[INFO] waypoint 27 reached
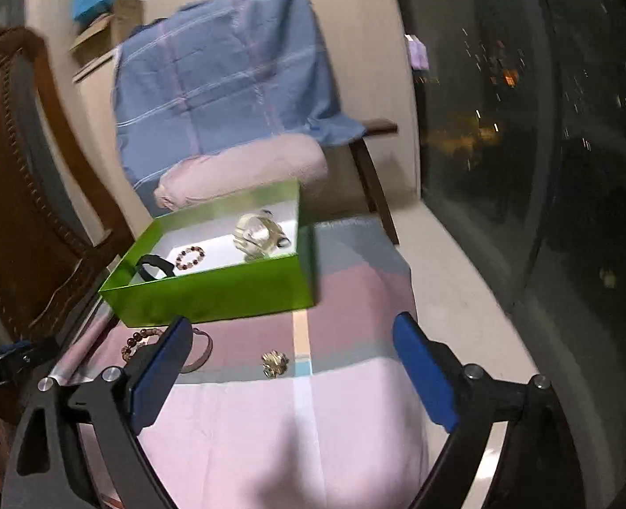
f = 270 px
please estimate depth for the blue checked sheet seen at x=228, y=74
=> Close to 0.860 m.
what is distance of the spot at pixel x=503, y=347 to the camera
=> About 0.587 m from the camera.
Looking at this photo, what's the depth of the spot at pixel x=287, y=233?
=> Approximately 0.419 m.
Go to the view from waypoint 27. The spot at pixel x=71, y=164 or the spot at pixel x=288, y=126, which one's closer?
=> It's the spot at pixel x=71, y=164.
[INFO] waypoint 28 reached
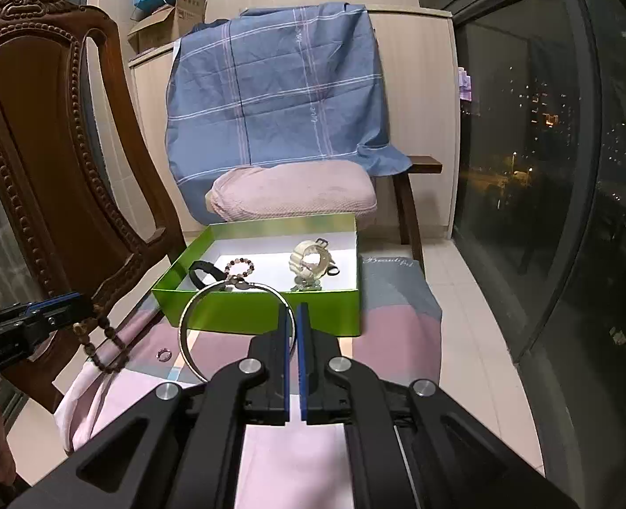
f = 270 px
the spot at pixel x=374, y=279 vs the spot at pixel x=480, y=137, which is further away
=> The spot at pixel x=480, y=137 is the more distant one.
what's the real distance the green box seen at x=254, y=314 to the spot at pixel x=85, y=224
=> Around 0.270 m.
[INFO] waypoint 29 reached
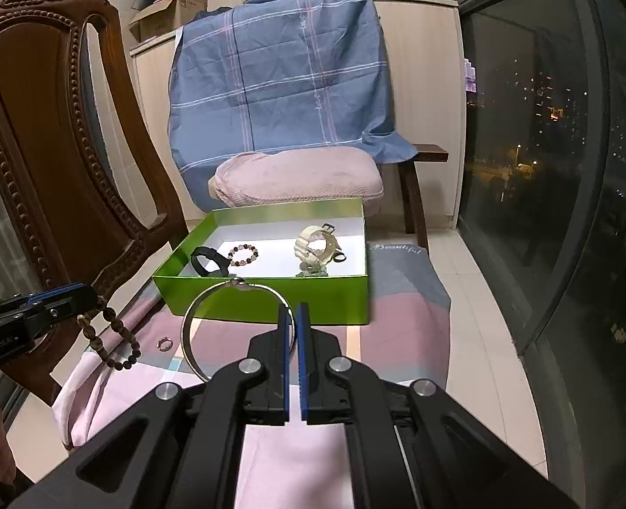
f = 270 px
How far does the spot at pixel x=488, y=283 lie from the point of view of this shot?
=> That's 0.918 m.
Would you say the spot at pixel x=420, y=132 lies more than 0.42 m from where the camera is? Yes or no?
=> Yes.
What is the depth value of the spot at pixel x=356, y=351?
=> It's roughly 0.278 m from the lens.
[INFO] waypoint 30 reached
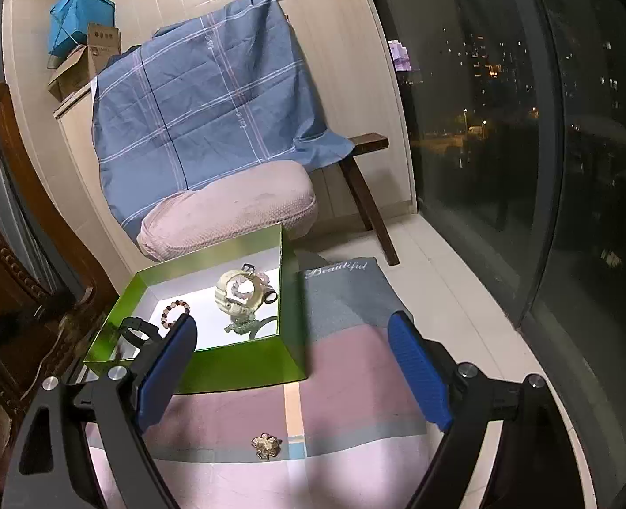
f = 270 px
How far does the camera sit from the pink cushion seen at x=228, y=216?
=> Around 0.448 m.
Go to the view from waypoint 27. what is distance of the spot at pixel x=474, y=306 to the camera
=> Approximately 0.728 m.
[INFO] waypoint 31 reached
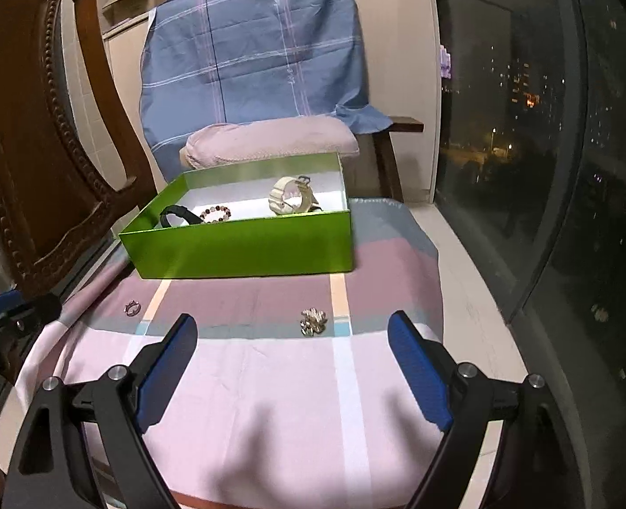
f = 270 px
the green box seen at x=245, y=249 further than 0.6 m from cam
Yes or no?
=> No.
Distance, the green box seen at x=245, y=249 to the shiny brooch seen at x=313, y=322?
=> Around 0.103 m.
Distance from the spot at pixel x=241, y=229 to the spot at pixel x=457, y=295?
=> Around 0.785 m, point to point.
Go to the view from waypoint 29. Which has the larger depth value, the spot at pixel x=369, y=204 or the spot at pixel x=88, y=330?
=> The spot at pixel x=369, y=204 sits farther back.
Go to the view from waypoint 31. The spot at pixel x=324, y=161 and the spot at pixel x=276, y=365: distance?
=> I get 0.318 m.
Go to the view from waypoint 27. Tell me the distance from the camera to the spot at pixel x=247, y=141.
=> About 0.974 m.
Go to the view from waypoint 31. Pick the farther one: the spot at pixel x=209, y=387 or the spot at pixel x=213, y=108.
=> the spot at pixel x=213, y=108
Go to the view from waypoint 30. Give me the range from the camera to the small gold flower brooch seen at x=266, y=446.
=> The small gold flower brooch seen at x=266, y=446 sits about 0.185 m away.
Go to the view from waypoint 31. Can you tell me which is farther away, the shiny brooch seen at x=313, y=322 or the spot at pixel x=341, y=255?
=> I'd go with the spot at pixel x=341, y=255.
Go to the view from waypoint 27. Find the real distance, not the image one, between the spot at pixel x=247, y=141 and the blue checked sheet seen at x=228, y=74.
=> Just about 0.295 m.
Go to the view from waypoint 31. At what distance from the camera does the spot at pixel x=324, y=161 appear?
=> It's about 0.413 m away.
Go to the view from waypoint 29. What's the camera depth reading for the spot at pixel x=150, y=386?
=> Close to 0.248 m.
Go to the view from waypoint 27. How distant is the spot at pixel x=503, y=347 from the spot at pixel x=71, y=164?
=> Looks like 1.059 m.
